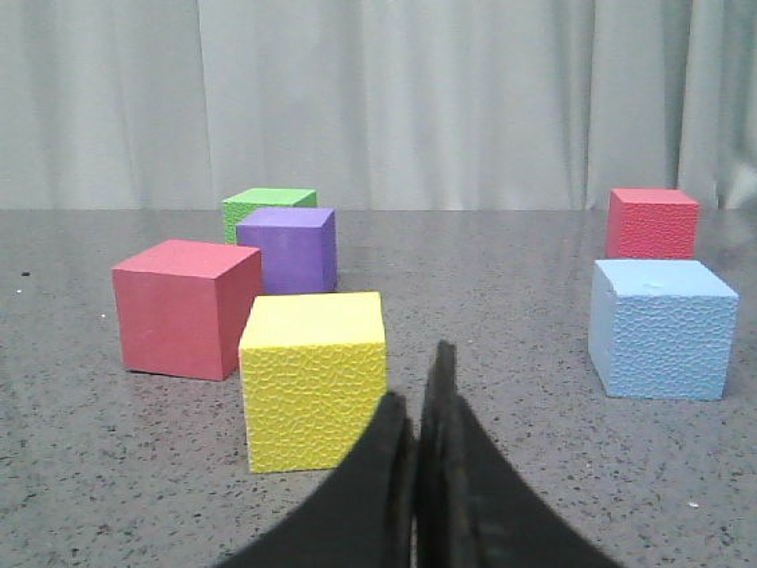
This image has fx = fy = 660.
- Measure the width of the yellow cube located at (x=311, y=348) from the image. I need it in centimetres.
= 5.9
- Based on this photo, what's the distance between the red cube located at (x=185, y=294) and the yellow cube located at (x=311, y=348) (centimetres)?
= 11.8
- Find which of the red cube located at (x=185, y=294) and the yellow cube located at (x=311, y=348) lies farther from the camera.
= red cube
